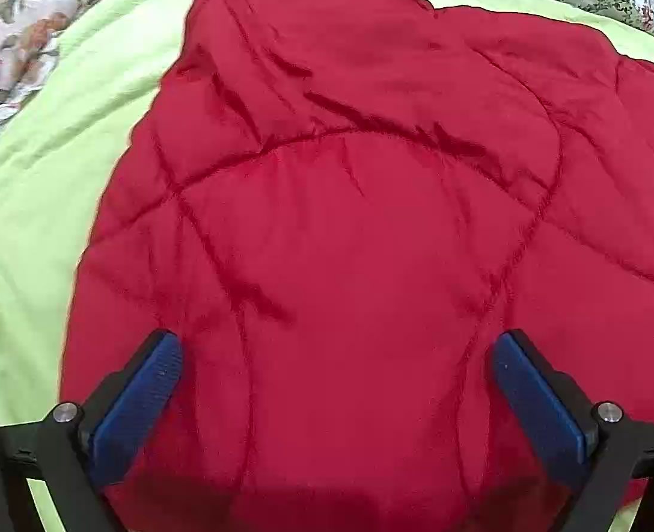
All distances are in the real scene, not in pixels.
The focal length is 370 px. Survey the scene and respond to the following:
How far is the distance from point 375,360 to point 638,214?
0.420 ft

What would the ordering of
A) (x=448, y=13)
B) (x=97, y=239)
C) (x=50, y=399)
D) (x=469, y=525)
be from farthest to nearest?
(x=448, y=13) > (x=50, y=399) > (x=97, y=239) > (x=469, y=525)

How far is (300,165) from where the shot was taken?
0.12 meters

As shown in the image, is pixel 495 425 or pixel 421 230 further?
pixel 421 230

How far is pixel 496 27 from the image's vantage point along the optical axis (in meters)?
0.17

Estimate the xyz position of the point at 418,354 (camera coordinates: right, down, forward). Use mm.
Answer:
(25, 25, 98)

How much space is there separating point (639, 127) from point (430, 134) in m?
0.14

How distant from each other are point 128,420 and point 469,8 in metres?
0.27

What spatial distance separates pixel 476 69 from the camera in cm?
14.8

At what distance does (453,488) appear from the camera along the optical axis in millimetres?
85

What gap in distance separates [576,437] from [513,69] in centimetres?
18.3

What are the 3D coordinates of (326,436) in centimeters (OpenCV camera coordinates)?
(0.0, 4.5, 9.0)

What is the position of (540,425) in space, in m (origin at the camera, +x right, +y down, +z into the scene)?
(0.050, 0.040, 0.073)

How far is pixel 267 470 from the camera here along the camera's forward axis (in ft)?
0.29

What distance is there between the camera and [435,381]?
0.314 feet

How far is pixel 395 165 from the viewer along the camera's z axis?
0.12 metres

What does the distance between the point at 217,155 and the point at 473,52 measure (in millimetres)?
144

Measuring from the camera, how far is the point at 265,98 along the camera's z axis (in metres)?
0.13

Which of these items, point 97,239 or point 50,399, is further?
point 50,399

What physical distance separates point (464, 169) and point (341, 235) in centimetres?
5.4

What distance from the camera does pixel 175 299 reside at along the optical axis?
0.11 m

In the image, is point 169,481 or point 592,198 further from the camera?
point 592,198

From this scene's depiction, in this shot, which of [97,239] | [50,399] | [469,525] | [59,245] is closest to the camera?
[469,525]
